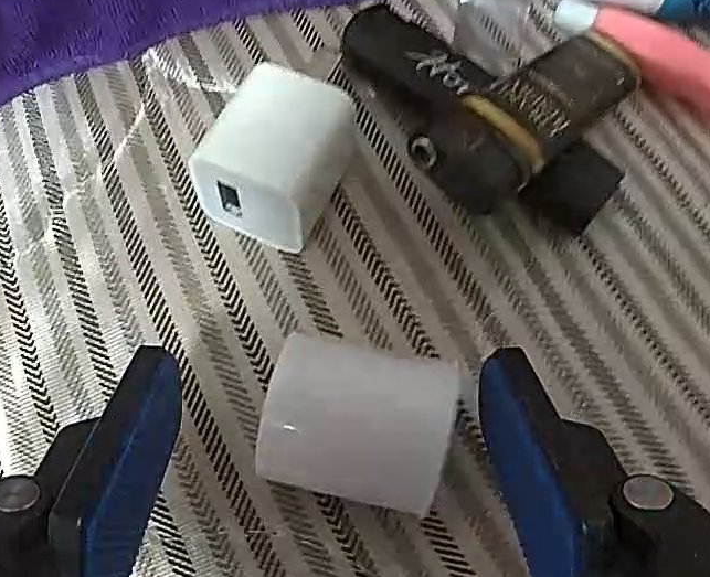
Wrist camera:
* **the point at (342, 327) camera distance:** 14.5 cm
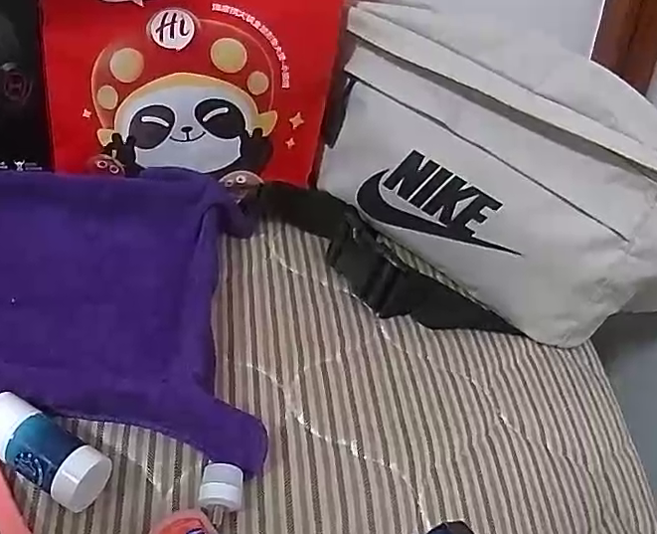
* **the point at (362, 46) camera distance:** 47.5 cm
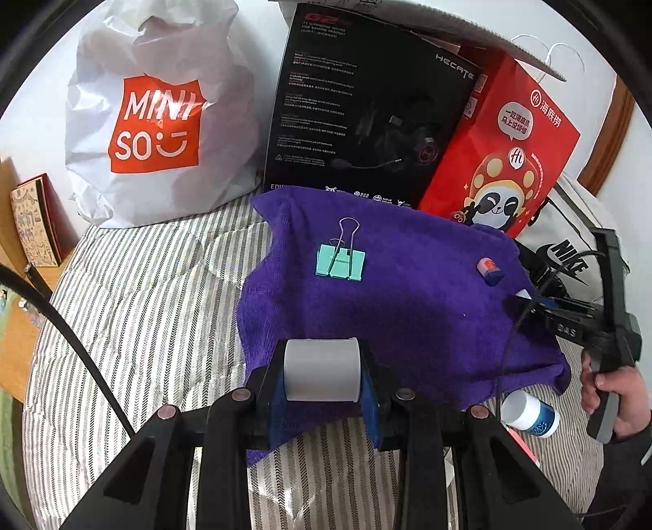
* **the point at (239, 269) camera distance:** 21.7 cm
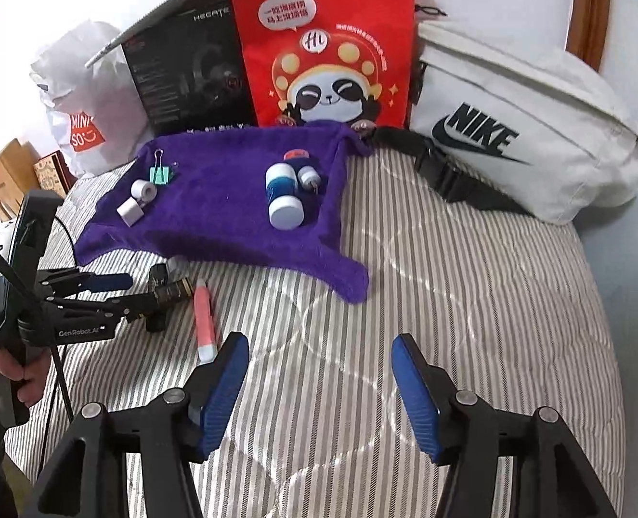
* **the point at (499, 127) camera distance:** 27.6 cm
